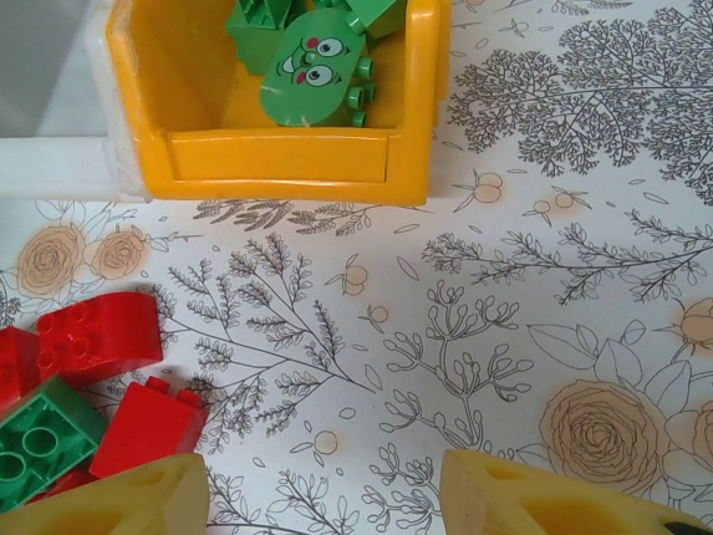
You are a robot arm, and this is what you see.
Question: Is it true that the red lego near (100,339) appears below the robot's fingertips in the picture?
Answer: no

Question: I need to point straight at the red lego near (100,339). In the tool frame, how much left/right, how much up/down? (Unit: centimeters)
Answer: left 9.2 and down 3.3

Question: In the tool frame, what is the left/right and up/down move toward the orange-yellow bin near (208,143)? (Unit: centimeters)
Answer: left 4.4 and up 4.3

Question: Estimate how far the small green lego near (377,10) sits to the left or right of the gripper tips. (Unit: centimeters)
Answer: right 2.4

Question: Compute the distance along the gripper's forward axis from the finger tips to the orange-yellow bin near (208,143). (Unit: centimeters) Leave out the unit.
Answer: 13.1

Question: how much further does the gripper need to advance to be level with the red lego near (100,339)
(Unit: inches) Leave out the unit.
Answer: 4.2

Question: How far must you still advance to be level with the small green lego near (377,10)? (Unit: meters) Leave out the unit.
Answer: 0.153

